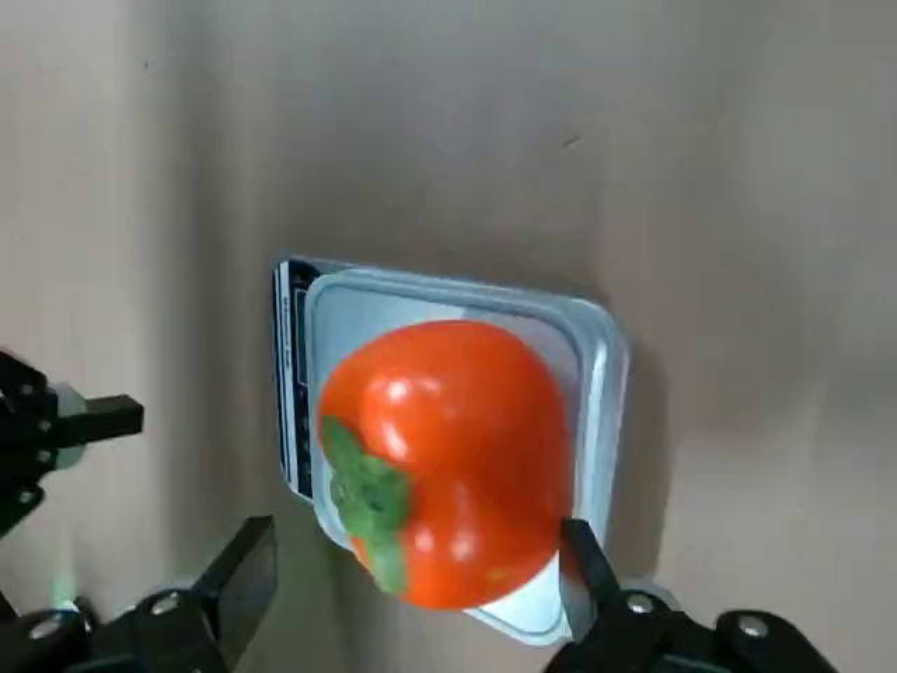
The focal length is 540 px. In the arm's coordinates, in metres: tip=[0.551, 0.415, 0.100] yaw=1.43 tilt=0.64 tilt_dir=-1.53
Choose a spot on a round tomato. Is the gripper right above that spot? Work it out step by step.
Round tomato: at (449, 449)
Spot straight below the gripper: (420, 529)
Offset right in the image ≈ 0.006 m
Offset up in the image ≈ 0.024 m
Image right, in the arm's axes = (cos(yaw), sin(yaw)) = (cos(1.43), sin(1.43)) = (0.140, 0.990)
Image up, in the arm's axes = (-sin(yaw), cos(yaw)) = (-0.990, 0.140)
Move = offset right × image right + offset up × image up = 0.006 × (0.140, 0.990) + 0.024 × (-0.990, 0.140) = (-0.023, 0.009) m
Target = tip + move = (0.551, 0.415) + (-0.023, 0.009) = (0.528, 0.424) m
Distance to move = √((-0.023)² + 0.009²) = 0.025 m
Lined up (within 0.02 m)? 0.025 ≥ 0.02, so no
